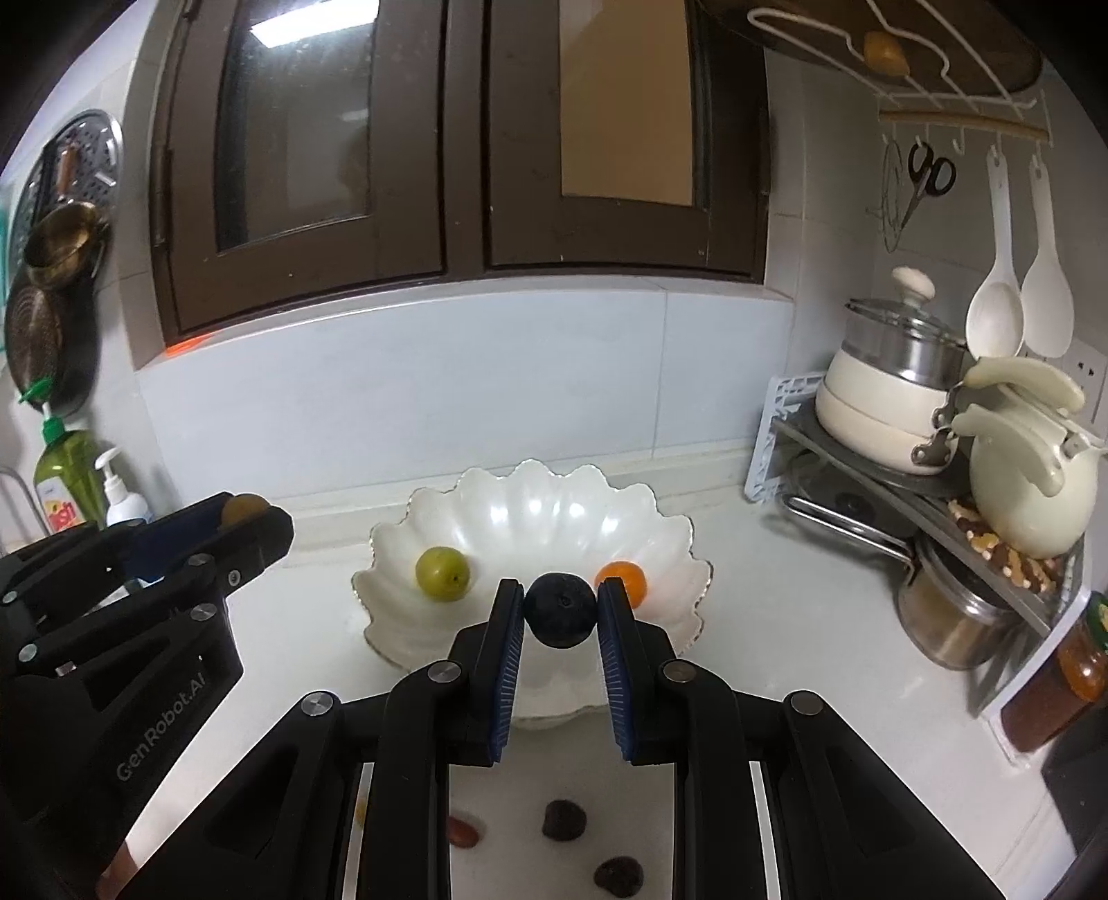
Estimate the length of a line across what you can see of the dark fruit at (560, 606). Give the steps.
Actual size ≈ 2.3 cm
Edge pixels: (560, 572), (560, 649)
Apparent size = 649 − 572 = 77 px
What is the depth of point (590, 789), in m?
0.228
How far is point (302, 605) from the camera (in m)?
0.356
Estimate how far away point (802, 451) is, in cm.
48.5
